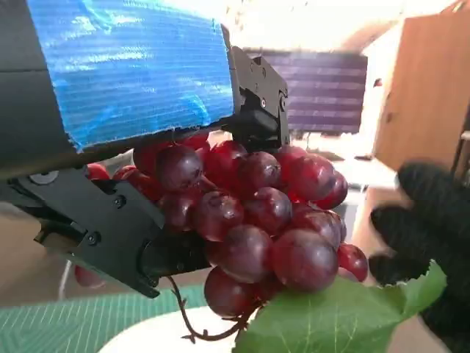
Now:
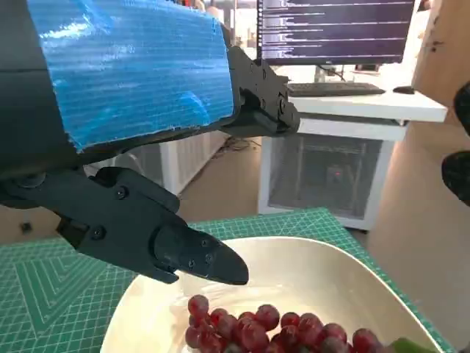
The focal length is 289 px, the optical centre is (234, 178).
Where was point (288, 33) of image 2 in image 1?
hidden
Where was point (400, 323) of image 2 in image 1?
out of view
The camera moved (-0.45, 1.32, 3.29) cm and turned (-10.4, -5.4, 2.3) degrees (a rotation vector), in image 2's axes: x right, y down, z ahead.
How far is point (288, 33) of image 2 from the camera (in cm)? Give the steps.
Same point in image 1: hidden, so can't triangulate
Depth: about 119.8 cm
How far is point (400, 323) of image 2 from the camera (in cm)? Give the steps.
Same point in image 1: out of view, so can't triangulate
Depth: about 23.3 cm
